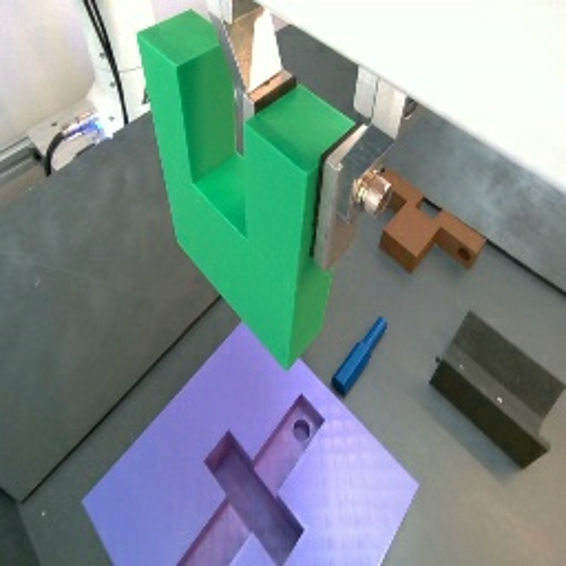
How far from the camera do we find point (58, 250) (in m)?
0.384

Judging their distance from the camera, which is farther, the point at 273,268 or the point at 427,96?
the point at 273,268

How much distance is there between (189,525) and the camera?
317 mm

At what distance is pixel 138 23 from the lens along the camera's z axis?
487mm

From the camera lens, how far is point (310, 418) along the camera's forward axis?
15.16 inches

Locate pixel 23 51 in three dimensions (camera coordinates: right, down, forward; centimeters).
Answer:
(-46.9, -32.5, 63.6)

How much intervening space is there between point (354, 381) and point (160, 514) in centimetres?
24.8

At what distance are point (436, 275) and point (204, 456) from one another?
1.279ft

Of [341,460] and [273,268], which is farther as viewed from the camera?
[341,460]

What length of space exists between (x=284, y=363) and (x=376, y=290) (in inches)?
13.89

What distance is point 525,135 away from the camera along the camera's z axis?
0.201 feet

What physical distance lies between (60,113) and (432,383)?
785 millimetres

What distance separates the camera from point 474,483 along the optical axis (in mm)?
385

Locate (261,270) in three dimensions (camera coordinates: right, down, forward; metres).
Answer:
(-0.007, -0.005, 0.166)

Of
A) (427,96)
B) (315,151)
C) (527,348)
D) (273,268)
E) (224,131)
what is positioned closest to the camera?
(427,96)

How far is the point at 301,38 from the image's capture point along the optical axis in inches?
22.84

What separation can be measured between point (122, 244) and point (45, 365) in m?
0.132

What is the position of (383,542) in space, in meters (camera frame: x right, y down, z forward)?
(0.097, 0.174, 0.310)

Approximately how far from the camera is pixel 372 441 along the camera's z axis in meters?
0.353

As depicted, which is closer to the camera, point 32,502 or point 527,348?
point 32,502

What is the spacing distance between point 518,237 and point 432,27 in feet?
1.891

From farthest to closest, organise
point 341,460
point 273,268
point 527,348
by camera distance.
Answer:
point 527,348, point 341,460, point 273,268

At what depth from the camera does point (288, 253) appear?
14.4 centimetres
